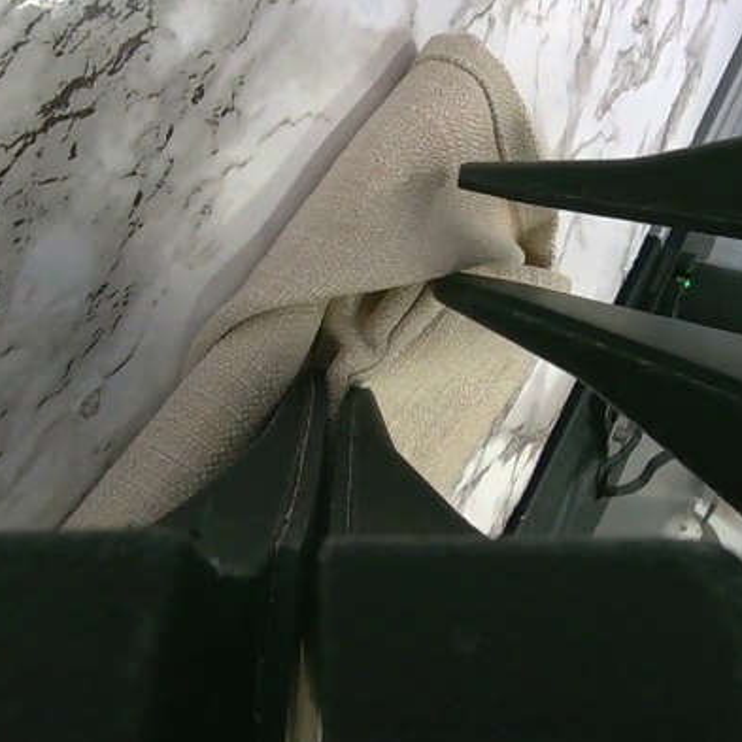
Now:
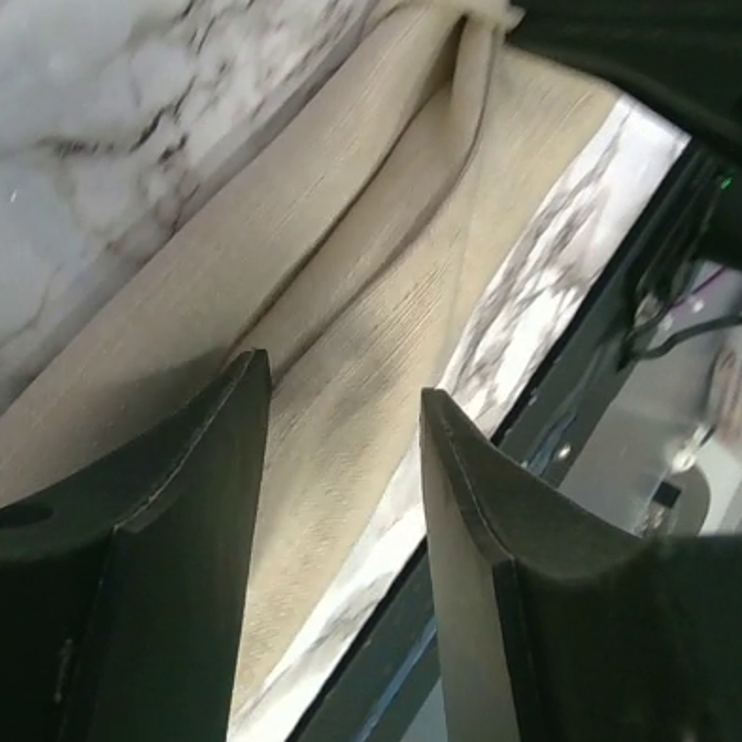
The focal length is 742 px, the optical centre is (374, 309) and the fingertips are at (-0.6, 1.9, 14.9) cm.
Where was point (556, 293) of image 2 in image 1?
[509, 457]
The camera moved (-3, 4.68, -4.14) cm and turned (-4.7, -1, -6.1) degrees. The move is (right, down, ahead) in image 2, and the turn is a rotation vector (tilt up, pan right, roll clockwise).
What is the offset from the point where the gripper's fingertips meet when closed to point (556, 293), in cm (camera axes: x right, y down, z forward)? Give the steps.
Same point in image 1: (509, 457)
Lens distortion: small
With the camera's turn undone = (509, 457) rotated by (4.7, 1, 6.1) degrees = (507, 409)
Disparity in y = 409 - 293 = 116 px
Pixels from centre = 409 - 309 = 100 px
Depth = (focal length × move down - pixels from centre × move ahead) / disparity = (742 × 4.68 - 100 × (-4.14)) / 116 = (3472.56 - (-414)) / 116 = 3886.56 / 116 = 33.5 cm
Right of the camera = (x - centre x) × depth / focal length = (556 - 374) × 33.5 / 742 = 8.2 cm
Down from the camera = (y - centre y) × depth / focal length = (293 - 309) × 33.5 / 742 = -0.7 cm
Offset = (right, down, depth) - fingertips = (8.2, -0.7, 33.5) - (-0.6, 1.9, 14.9) = (8.8, -2.6, 18.6) cm
Would the fingertips close on that exact spot? no
